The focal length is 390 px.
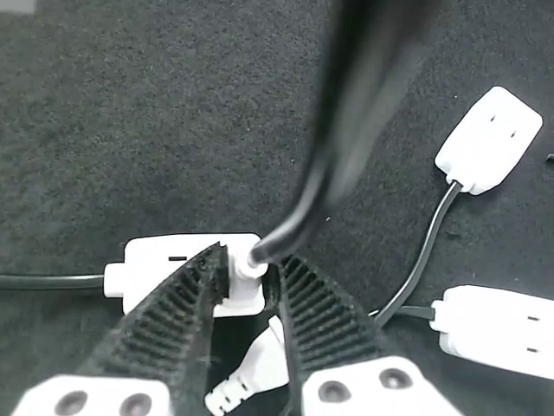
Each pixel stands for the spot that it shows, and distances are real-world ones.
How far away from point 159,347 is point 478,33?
0.738 feet

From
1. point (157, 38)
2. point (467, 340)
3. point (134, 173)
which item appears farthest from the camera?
point (157, 38)

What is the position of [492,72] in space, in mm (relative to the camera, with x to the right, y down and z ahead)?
(115, -68, 208)

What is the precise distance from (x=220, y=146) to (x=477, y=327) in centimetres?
12.4

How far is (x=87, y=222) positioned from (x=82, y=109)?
51 mm

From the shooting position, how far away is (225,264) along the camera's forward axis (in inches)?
4.80

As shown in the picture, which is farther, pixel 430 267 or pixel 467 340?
pixel 430 267

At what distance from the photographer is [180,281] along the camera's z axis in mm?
107

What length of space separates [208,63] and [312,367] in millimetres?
151

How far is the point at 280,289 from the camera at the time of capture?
11.1 cm

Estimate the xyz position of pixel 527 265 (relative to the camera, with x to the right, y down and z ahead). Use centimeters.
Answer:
(11.3, 2.8, 17.5)

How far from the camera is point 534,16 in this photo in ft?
0.74

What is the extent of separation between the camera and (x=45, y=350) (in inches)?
5.51

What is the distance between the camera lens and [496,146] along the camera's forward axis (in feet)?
0.57

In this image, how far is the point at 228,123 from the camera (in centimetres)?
17.9

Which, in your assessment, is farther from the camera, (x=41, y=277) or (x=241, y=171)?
(x=241, y=171)

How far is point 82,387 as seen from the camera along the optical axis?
7.3 cm

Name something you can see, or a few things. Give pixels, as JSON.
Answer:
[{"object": "white outlet socket", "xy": [174, 264]}, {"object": "small white plug", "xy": [253, 256]}]
